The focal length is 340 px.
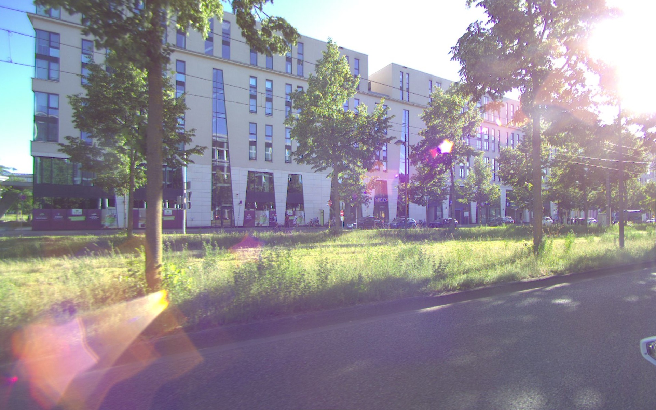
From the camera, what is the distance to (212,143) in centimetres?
4312

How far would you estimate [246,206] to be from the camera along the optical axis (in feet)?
136

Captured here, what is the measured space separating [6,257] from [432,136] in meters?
21.8

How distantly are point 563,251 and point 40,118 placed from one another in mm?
41952

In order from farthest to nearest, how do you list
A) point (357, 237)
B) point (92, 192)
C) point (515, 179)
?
1. point (92, 192)
2. point (515, 179)
3. point (357, 237)

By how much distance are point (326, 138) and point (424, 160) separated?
8.78 metres

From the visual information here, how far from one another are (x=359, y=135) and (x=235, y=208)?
2502 cm

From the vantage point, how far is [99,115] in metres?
13.1

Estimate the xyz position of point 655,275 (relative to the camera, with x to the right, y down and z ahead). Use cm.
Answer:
(782, 157, 810)

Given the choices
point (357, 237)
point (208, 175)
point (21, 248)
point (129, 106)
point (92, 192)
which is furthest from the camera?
point (208, 175)

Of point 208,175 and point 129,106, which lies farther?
point 208,175

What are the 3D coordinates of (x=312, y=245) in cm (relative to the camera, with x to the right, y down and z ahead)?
(-67, 138, 1252)

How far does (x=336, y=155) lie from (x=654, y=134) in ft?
46.6

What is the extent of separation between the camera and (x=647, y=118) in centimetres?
1338

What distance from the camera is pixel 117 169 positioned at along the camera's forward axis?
944 inches

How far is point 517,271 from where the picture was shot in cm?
719

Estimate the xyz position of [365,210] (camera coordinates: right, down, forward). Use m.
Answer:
(5.41, 0.41, 51.44)

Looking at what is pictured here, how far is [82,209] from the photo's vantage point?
33.6 meters

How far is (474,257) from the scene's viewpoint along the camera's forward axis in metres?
8.79

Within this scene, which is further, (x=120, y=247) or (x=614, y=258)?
(x=120, y=247)

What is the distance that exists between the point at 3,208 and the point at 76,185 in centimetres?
3380

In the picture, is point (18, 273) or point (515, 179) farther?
point (515, 179)

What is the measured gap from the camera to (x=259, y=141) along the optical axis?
1689 inches
